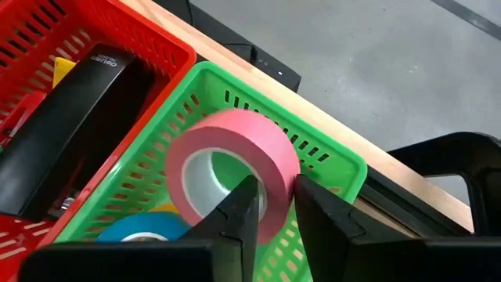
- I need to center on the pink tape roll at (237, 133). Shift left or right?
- Left.
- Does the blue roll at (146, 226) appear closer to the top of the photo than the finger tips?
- No.
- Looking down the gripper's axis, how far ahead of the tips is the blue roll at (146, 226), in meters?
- About 0.007 meters.
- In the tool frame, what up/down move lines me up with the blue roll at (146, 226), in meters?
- 0.028 meters down.
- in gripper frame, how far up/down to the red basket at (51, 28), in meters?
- 0.067 meters up.
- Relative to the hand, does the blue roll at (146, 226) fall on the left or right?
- Left.
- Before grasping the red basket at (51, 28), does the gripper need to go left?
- Yes.
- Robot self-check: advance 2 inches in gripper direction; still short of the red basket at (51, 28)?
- Yes.
